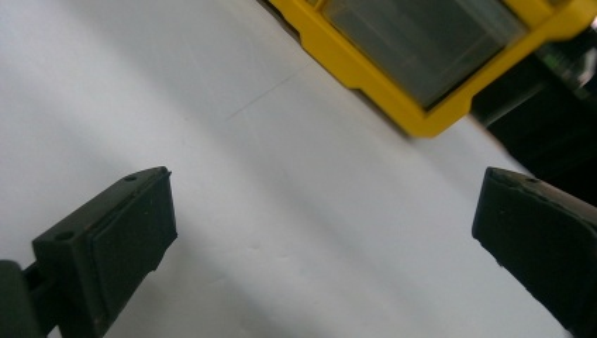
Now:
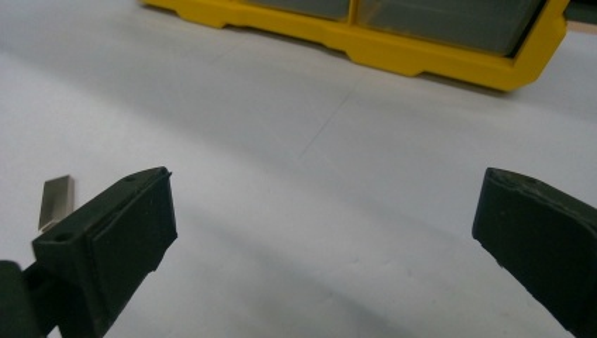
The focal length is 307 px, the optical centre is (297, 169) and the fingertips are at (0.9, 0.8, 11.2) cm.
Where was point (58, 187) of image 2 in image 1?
out of view
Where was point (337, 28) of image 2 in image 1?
[302, 6]
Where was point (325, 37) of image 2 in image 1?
[287, 8]
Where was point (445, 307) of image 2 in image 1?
[325, 310]
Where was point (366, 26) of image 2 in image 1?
[329, 19]
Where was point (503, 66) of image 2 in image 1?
[418, 115]
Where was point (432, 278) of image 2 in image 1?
[321, 280]
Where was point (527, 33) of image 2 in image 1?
[444, 98]
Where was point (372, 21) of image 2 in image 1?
[334, 18]
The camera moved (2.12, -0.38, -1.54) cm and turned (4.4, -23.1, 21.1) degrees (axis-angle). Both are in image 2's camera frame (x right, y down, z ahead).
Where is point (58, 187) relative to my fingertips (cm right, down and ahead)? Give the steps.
Same point in image 1: out of view, so can't triangulate
Estimated depth ≈ 16.0 cm
Right of the camera ≈ -12.6 cm
Down from the camera ≈ 1.0 cm
Offset = (right, down, depth) - fingertips = (-12.6, 1.0, 16.0) - (0.9, 0.8, 11.2) = (-13.5, 0.2, 4.8) cm
If I closed now, would that point be between the fingertips? no
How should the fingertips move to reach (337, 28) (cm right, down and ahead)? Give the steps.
Same point in image 1: (302, 6)
Lens distortion: small
With the camera's turn undone = (302, 6) rotated by (-4.4, 23.1, -21.1) degrees = (369, 14)
Disparity in x = 369 - 337 = 32 px
Pixels from centre = 369 - 297 = 72 px
Depth = (focal length · move right - pixels from centre · move ahead) / disparity = (307 · 2.12 - 72 · (-1.54)) / 32 = (650.84 - (-110.88)) / 32 = 761.72 / 32 = 23.8 cm
Right of the camera = (x - centre x) · depth / focal length = (337 - 297) · 23.8 / 307 = 3.1 cm
Down from the camera = (y - centre y) · depth / focal length = (28 - 169) · 23.8 / 307 = -10.9 cm
Offset = (right, down, depth) - fingertips = (3.1, -10.9, 23.8) - (0.9, 0.8, 11.2) = (2.2, -11.7, 12.6) cm
If I closed now, would that point be between the fingertips? no
